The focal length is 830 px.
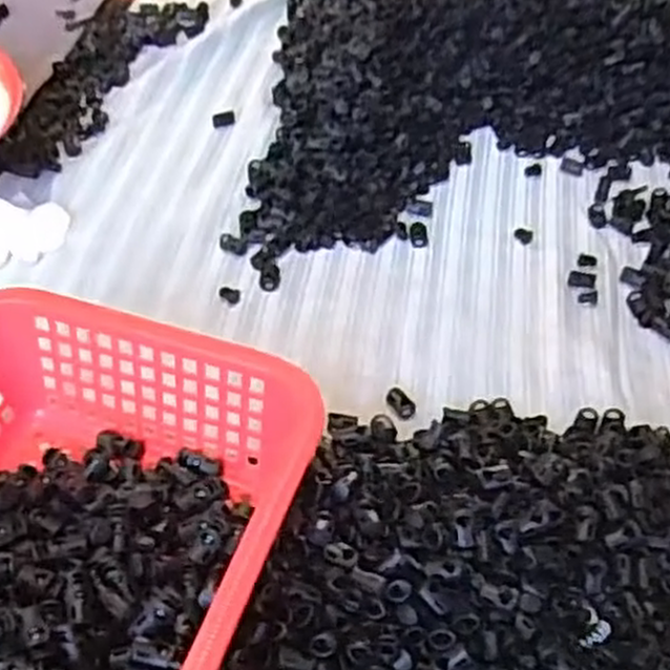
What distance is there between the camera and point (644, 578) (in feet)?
1.439

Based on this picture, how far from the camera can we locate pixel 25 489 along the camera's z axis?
451 millimetres

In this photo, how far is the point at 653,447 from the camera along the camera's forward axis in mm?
498

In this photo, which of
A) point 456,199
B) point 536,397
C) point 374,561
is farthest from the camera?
point 456,199

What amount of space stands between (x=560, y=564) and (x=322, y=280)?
284 millimetres

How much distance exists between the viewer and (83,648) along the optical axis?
0.358 meters

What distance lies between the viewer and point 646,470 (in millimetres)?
484

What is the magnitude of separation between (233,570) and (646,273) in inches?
16.55

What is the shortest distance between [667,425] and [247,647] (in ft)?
1.031

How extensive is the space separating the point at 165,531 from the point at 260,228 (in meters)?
0.293

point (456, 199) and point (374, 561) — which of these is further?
point (456, 199)

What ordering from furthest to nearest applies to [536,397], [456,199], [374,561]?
[456,199] → [536,397] → [374,561]

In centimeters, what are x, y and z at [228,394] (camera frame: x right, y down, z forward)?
(-5.9, 3.5, 45.9)

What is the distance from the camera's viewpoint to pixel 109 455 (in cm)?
47.2

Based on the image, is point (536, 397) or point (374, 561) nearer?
point (374, 561)

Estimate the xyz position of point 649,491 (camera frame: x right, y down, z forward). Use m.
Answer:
(0.183, 0.093, 0.477)

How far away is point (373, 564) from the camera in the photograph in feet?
1.394

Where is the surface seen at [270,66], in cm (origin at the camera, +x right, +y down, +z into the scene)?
(-6.0, -23.7, 82.6)

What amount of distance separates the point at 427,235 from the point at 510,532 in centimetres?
29.4

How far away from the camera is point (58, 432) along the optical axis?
506 mm

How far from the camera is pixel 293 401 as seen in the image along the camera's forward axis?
42.3 cm

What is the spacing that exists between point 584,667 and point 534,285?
314 millimetres
